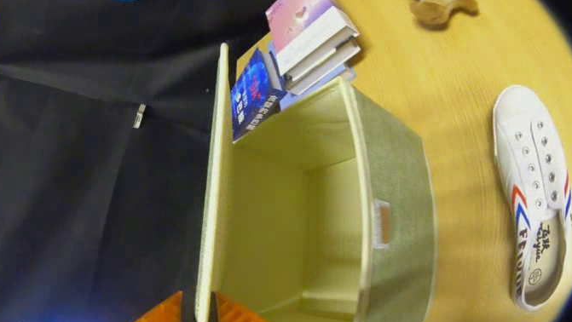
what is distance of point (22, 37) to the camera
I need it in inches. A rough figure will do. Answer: 21
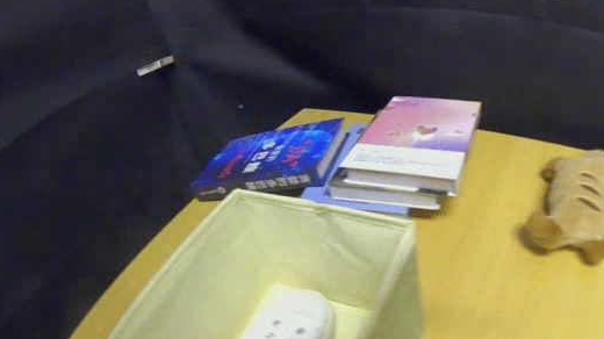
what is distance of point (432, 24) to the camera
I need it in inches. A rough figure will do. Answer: 26
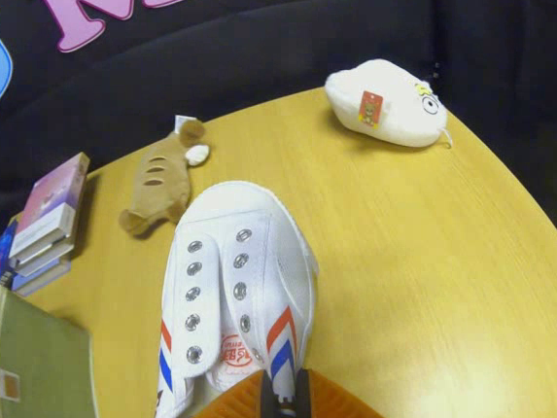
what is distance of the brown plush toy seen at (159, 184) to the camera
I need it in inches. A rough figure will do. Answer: 19
